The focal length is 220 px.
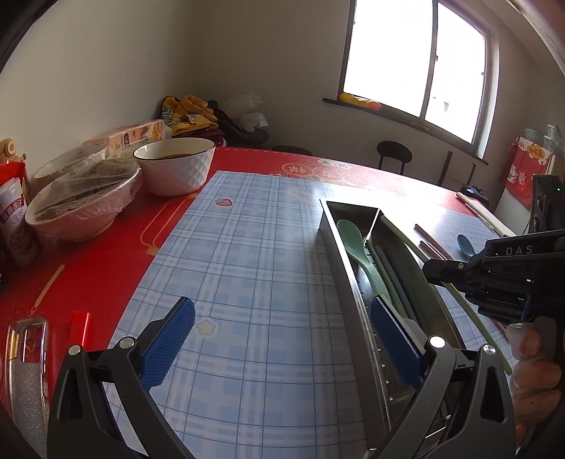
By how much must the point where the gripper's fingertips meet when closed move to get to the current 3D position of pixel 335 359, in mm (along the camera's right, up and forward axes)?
(44, -64, 17)

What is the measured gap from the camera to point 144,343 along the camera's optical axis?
0.064 meters

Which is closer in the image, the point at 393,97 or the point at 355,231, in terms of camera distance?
the point at 355,231

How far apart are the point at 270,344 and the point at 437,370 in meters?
0.130

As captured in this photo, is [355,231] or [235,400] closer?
[235,400]

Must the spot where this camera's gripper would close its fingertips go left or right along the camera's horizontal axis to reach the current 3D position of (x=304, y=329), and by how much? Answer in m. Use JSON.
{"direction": "right", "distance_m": 0.020}

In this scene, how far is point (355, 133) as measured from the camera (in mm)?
1183

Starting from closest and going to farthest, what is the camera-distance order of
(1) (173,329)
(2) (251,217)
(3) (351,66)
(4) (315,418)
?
(1) (173,329)
(4) (315,418)
(2) (251,217)
(3) (351,66)

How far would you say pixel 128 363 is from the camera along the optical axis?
50 millimetres

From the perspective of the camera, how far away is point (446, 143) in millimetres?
1150

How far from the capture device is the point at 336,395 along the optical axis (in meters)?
0.122

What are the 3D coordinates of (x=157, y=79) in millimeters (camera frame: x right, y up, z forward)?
(-512, 645, 620)

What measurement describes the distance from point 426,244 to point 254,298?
0.907 ft

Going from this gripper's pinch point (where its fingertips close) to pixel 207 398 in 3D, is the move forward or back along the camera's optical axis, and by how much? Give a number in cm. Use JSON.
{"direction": "back", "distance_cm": 1.9}

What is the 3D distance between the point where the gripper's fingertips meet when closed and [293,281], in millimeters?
85

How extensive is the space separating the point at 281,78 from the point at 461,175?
1.541 meters

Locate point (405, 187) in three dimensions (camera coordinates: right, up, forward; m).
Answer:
(0.348, 0.131, 0.524)

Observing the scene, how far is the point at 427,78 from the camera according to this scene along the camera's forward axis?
39.20 inches

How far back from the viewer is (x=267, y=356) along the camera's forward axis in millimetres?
146

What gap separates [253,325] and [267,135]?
112.2cm

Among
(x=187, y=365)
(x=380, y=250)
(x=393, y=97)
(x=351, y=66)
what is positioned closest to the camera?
(x=187, y=365)

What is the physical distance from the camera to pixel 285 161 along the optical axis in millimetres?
533

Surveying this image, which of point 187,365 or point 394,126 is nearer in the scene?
point 187,365

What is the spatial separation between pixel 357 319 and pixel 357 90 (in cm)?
149.3

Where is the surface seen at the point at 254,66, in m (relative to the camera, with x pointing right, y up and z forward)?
(-0.148, 0.961, 0.963)

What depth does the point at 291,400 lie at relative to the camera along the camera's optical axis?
0.118 metres

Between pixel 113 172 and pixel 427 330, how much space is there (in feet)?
1.338
